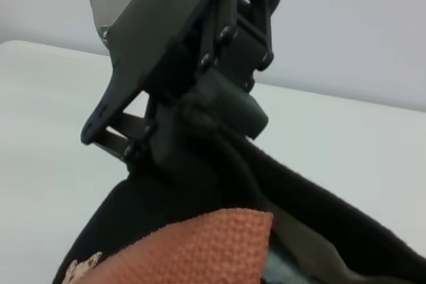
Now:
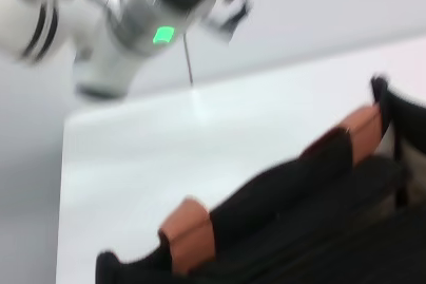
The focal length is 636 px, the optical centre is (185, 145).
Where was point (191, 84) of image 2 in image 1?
hidden
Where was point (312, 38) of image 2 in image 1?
[292, 65]
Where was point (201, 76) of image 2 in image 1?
hidden
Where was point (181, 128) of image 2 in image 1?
hidden
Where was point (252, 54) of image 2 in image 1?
hidden
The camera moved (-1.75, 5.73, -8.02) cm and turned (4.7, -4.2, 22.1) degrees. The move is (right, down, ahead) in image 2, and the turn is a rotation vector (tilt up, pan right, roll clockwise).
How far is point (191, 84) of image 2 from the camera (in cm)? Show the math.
Same point in image 1: hidden, so can't triangulate
Depth by eye ≈ 90.1 cm
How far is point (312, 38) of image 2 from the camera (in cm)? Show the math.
Same point in image 1: (292, 65)
Lens distortion: small
Corrected for the turn = (292, 65) rotated by (-4.7, 4.2, -22.1) degrees = (310, 72)
Disparity in y = 72 - 38 = 34 px
Pixels from centre = 72 - 145 = -73 px
Depth = (focal length * move down - pixels from centre * move ahead) / disparity = (636 * 5.73 - (-73) * (-8.02)) / 34 = (3644.28 - 585.46) / 34 = 3058.82 / 34 = 90.0 cm
